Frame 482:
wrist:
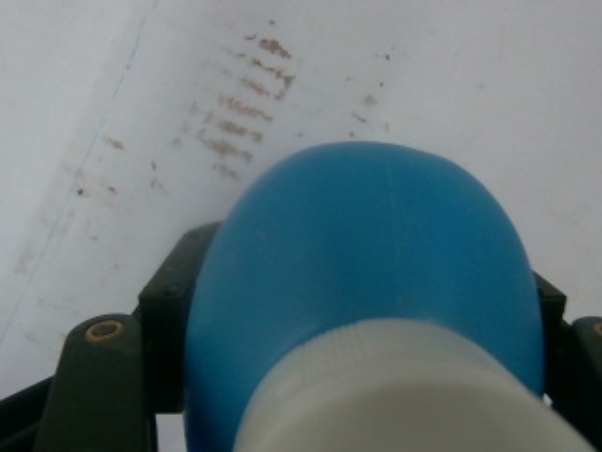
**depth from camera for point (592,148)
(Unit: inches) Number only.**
8.4

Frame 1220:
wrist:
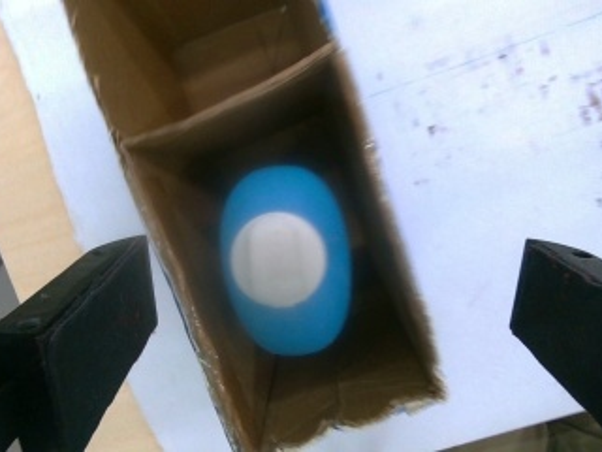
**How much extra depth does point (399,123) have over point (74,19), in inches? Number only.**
6.2

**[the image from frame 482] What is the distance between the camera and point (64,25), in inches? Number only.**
7.9

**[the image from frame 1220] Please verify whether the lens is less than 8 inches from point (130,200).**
no

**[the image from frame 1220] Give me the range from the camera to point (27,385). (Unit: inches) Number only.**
2.3

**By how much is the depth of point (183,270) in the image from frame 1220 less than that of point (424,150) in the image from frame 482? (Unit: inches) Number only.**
1.4

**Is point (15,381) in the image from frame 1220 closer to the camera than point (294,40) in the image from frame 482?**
yes

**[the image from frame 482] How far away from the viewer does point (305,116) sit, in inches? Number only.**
8.3

